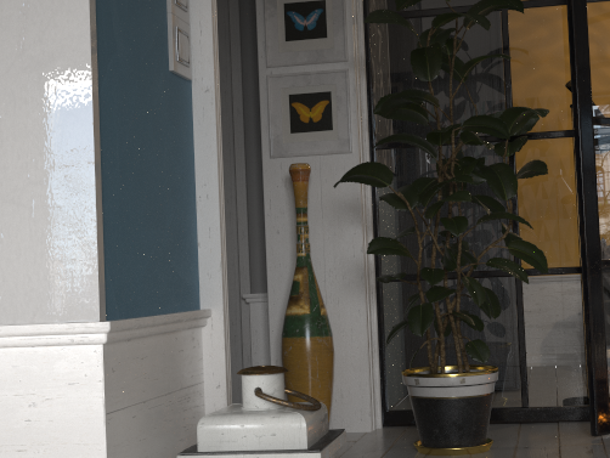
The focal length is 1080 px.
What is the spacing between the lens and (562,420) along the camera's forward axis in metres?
4.47

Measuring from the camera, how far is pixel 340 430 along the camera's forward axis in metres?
2.31

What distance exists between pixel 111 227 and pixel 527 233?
2.82 metres

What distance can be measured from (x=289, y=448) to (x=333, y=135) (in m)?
2.61

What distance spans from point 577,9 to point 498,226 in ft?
3.24

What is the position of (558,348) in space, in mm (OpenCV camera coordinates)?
(1069, 502, 4488)

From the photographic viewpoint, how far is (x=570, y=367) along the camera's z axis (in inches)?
176

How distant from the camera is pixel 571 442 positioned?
3.96m

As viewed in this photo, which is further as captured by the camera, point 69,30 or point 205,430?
point 205,430

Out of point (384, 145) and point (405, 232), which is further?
point (384, 145)

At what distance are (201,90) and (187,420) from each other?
0.76 meters

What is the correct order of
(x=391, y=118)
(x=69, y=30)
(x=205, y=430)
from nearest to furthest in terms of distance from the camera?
(x=69, y=30) < (x=205, y=430) < (x=391, y=118)

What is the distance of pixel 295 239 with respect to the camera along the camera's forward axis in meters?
4.60

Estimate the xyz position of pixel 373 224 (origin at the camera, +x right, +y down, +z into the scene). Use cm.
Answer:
(30, -2, 467)

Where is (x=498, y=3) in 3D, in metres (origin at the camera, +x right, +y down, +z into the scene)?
(0.73, -0.85, 4.02)

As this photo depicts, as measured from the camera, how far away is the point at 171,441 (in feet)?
7.49

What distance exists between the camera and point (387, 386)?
15.2ft

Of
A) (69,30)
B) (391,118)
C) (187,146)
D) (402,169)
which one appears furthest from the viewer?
(402,169)

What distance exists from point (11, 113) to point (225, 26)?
3.18m

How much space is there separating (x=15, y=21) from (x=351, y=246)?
2.69m

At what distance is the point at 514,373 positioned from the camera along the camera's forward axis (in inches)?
178

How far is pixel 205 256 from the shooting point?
2514 millimetres

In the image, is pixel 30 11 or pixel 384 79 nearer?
pixel 30 11
